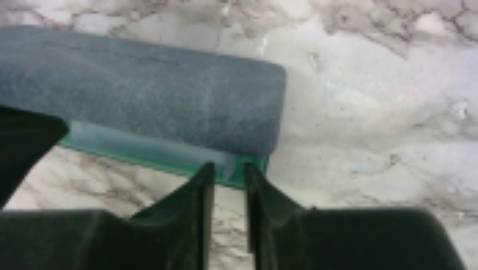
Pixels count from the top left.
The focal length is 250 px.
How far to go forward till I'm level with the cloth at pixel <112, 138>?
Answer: ~3.2cm
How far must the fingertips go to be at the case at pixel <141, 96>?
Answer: ~8.0cm
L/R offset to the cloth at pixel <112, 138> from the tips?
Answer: 8.6cm left
